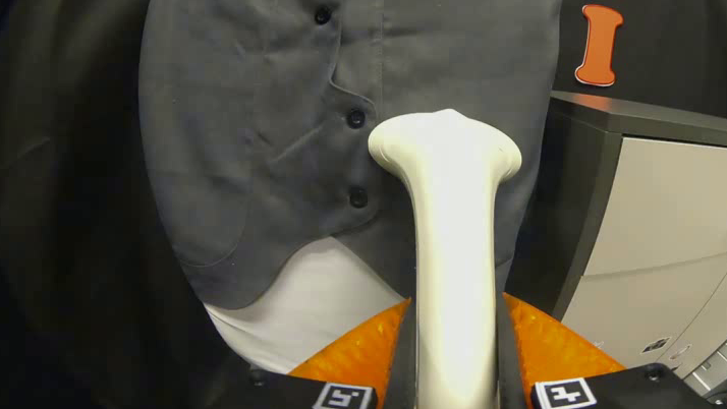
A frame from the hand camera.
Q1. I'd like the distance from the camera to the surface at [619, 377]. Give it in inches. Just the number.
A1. 2.2

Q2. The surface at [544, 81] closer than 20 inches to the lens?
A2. Yes

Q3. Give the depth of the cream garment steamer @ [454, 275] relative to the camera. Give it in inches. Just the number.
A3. 5.1

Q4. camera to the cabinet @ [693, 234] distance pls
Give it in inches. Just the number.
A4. 9.1

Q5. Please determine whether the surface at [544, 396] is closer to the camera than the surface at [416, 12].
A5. Yes

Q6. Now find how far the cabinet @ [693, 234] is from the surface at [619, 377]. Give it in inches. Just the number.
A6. 13.4

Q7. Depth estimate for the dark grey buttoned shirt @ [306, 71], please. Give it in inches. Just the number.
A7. 10.4

